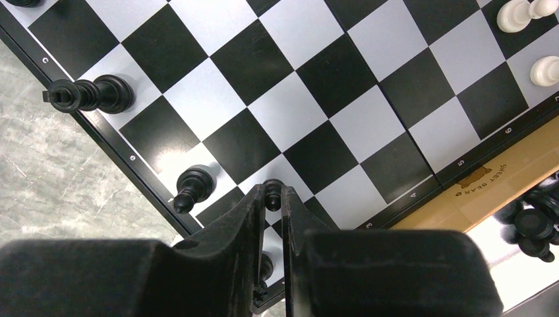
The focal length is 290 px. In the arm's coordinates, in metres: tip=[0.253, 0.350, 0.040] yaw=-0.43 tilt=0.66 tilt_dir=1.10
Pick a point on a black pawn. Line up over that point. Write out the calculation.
Black pawn: pixel (194, 181)
Spot straight below the gripper: (274, 184)
Offset right in the image ~ -0.042 m
Offset up in the image ~ 0.005 m
Image right, in the arm's axes = (cos(yaw), sin(yaw)) = (cos(-0.43), sin(-0.43)) = (0.909, -0.417)
Image up, in the arm's axes = (-sin(yaw), cos(yaw)) = (0.417, 0.909)
Move = offset right * image right + offset up * image up = -0.042 * (0.909, -0.417) + 0.005 * (0.417, 0.909) = (-0.036, 0.022) m
Goal = tip + move = (0.253, 0.350) + (-0.036, 0.022) = (0.217, 0.372) m
Distance to move = sqrt((-0.036)**2 + 0.022**2) = 0.042 m
Already lined up (within 0.02 m)? 0.042 >= 0.02, so no
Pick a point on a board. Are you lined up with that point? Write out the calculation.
Board: pixel (354, 98)
Spot straight below the gripper: (274, 184)
Offset right in the image ~ 0.043 m
Offset up in the image ~ 0.047 m
Image right, in the arm's axes = (cos(yaw), sin(yaw)) = (cos(-0.43), sin(-0.43)) = (0.909, -0.417)
Image up, in the arm's axes = (-sin(yaw), cos(yaw)) = (0.417, 0.909)
Move = offset right * image right + offset up * image up = 0.043 * (0.909, -0.417) + 0.047 * (0.417, 0.909) = (0.059, 0.025) m
Goal = tip + move = (0.253, 0.350) + (0.059, 0.025) = (0.312, 0.375) m
Distance to move = sqrt(0.059**2 + 0.025**2) = 0.064 m
Lined up (within 0.02 m)? 0.064 >= 0.02, so no
